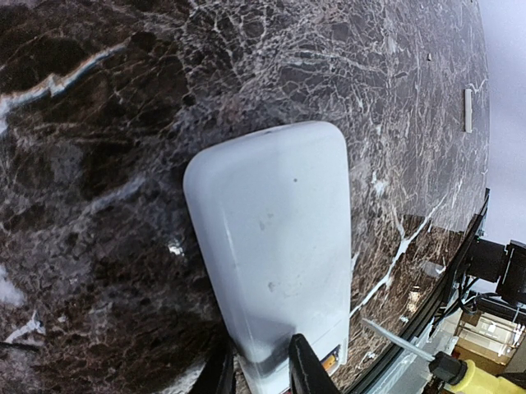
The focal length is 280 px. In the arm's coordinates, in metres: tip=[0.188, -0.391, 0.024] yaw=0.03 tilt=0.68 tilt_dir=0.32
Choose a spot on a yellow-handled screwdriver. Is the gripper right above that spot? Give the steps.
Yellow-handled screwdriver: pixel (463, 377)
Where the gripper would land: (262, 347)
Error right in the picture ~ 0.075 m
Error up in the picture ~ -0.037 m
Picture right, in the arm's axes = (cos(yaw), sin(yaw)) = (cos(0.03), sin(0.03)) = (1.000, 0.030)
Picture up, in the arm's axes = (-sin(yaw), cos(yaw)) = (-0.030, 1.000)
Move = error right * picture right + error up * picture up = 0.075 * (1.000, 0.030) + (-0.037) * (-0.030, 1.000) = (0.076, -0.035) m
New position = tip + move = (0.188, -0.391) + (0.076, -0.035) = (0.264, -0.426) m
Length of the move = sqrt(0.076**2 + (-0.035)**2) = 0.084 m
Lined up (within 0.02 m)? 0.084 >= 0.02, so no
